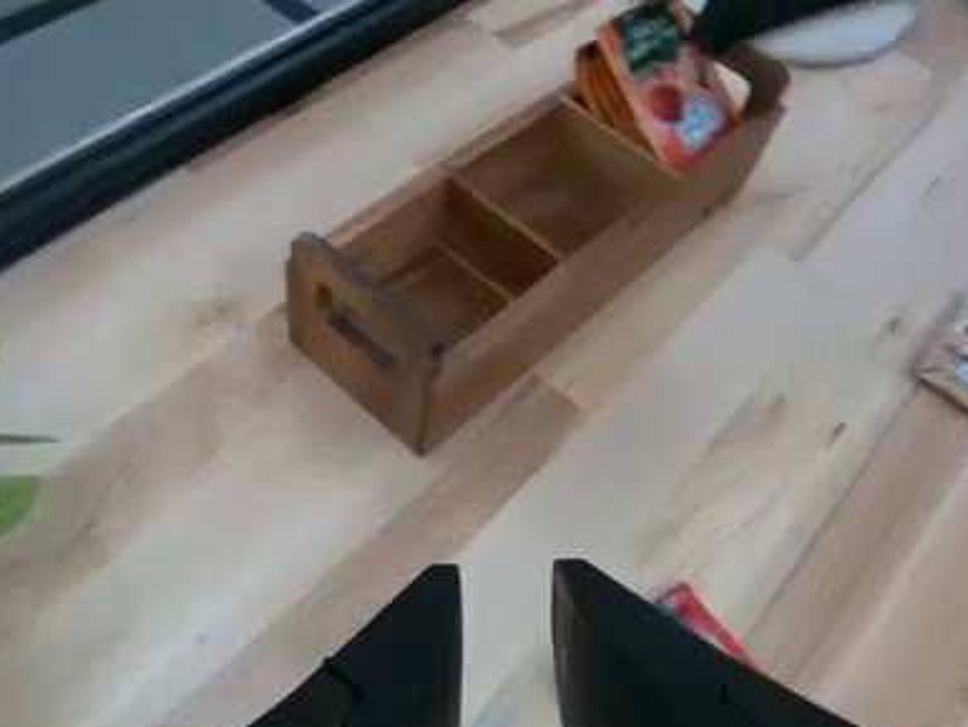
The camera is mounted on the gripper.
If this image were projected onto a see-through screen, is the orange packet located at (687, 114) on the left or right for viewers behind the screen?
left
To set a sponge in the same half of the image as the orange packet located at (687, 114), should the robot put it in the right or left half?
right
